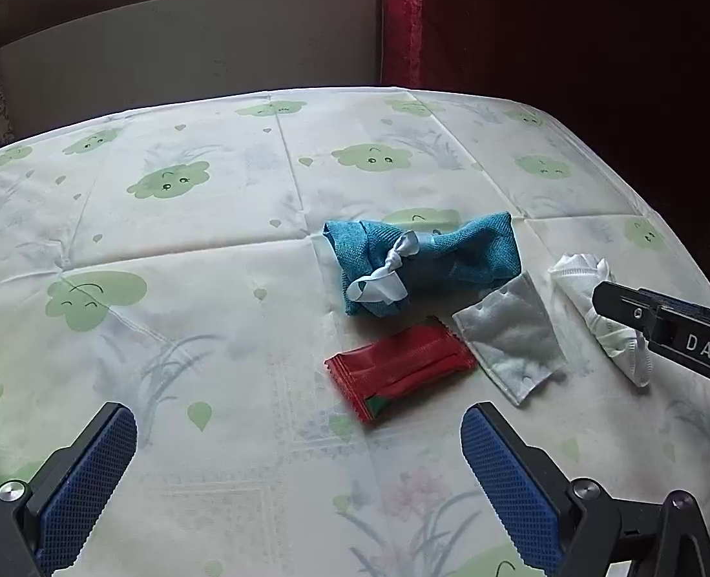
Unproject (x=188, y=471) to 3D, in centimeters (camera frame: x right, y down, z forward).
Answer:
(-6.9, 7.8, 14.6)

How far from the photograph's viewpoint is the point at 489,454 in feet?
0.31

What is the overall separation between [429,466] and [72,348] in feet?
0.63

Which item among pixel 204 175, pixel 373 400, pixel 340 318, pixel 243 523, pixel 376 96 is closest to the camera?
pixel 243 523

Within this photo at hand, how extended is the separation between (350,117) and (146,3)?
0.56 meters

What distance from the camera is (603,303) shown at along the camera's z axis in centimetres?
19.1

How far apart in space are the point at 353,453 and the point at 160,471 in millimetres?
85

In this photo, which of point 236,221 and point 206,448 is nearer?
point 206,448

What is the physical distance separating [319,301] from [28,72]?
0.83 meters

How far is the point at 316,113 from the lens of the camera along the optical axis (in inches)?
14.48

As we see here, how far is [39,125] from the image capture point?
598mm

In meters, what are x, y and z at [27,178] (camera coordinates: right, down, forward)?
(-0.311, -0.110, 0.277)

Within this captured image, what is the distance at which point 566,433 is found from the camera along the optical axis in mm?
177

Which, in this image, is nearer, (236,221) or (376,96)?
(236,221)

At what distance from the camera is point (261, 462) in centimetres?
15.5

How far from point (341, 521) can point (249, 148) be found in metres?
0.28

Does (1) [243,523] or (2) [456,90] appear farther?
(2) [456,90]

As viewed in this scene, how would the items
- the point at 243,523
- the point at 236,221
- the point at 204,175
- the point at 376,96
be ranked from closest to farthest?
the point at 243,523 < the point at 236,221 < the point at 204,175 < the point at 376,96

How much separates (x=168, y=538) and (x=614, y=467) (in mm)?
218

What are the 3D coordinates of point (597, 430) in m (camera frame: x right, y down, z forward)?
(0.135, 0.075, 0.179)

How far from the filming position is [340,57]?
2.413 feet

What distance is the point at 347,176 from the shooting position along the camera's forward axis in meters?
0.30

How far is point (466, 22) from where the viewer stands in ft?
1.62
